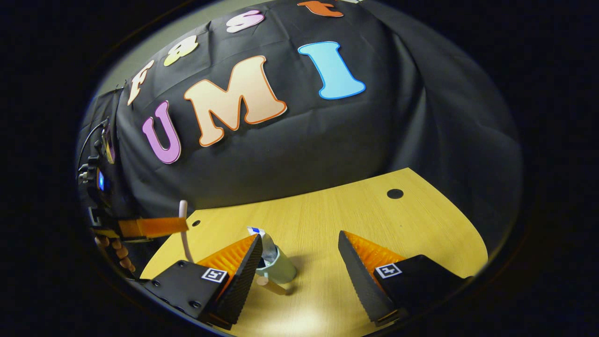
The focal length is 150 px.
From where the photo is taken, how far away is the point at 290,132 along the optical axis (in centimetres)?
47.9

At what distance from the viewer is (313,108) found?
44.5 centimetres

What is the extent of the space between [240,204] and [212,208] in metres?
0.18

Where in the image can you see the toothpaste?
[264, 243]

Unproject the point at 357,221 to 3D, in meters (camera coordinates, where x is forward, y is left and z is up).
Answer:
(0.352, -0.149, -0.145)

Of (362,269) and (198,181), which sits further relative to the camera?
(198,181)

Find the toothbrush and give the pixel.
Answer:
(183,209)

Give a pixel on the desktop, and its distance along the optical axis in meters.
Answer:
(374,220), 0.332 meters

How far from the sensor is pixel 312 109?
447 millimetres

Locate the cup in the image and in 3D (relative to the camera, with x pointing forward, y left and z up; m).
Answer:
(278, 267), at (0.207, 0.037, -0.186)

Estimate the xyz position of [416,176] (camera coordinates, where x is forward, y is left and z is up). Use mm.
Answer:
(416, -415, -17)

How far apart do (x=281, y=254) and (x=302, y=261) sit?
0.301 ft

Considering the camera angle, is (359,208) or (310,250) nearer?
(310,250)

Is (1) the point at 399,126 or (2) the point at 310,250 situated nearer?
(2) the point at 310,250

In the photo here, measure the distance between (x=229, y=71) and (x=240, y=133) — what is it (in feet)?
0.94

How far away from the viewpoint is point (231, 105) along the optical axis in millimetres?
432

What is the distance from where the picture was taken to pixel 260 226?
0.44m

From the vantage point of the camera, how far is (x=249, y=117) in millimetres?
454

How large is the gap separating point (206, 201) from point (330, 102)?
720 millimetres

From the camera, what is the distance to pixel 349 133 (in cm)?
47.3

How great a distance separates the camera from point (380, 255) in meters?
0.09
